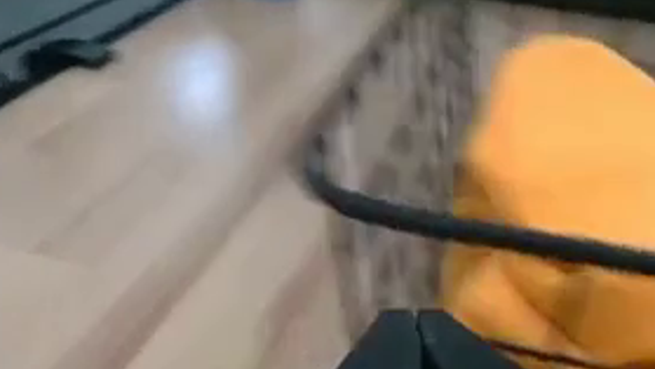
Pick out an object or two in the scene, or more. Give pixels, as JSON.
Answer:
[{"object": "wire basket", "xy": [576, 245]}]

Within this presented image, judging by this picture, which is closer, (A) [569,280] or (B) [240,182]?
(A) [569,280]

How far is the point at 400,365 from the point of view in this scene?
86mm

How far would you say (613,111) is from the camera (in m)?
0.307

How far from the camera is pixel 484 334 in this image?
0.232 m

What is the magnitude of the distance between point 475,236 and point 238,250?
21.4 cm

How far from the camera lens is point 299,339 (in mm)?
289

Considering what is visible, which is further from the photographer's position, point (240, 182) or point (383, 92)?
point (383, 92)

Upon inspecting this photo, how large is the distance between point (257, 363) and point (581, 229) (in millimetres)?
124

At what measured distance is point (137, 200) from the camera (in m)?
0.369

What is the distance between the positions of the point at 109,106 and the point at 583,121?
0.921 ft

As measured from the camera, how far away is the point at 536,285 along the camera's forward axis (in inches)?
8.82

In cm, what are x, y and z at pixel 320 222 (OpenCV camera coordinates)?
(-0.3, 1.8, 35.9)

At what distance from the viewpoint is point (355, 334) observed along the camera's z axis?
292 mm

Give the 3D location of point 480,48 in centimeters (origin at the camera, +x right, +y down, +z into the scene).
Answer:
(11.3, -10.0, 56.4)

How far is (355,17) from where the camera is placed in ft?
2.004

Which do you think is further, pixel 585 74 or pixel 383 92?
pixel 383 92

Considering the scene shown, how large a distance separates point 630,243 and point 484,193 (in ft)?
0.185
